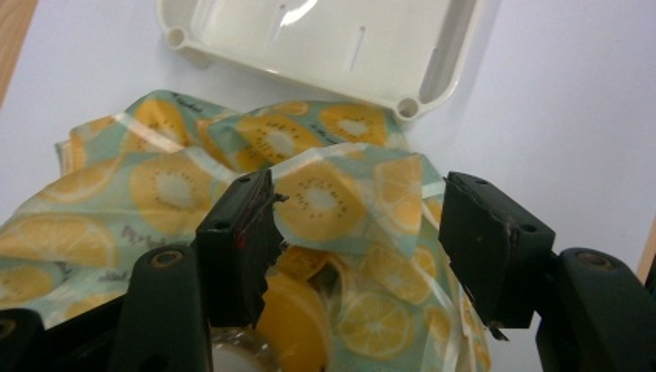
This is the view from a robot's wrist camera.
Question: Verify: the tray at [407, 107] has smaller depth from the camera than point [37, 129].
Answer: Yep.

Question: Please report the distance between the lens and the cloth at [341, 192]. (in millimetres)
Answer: About 172 millimetres.

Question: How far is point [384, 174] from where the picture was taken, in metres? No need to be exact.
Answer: About 0.17 metres.

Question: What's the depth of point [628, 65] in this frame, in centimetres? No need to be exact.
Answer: About 23 centimetres.

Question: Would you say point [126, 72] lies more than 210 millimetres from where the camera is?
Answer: Yep.

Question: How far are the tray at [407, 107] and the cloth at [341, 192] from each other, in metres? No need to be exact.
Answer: About 0.08 metres.

